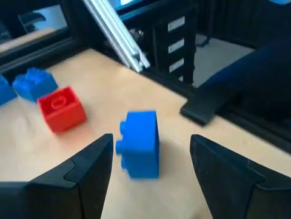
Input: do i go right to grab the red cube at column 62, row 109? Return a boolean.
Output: False
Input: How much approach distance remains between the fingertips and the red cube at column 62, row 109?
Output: 0.051 metres
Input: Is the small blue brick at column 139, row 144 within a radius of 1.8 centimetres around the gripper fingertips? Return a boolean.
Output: True
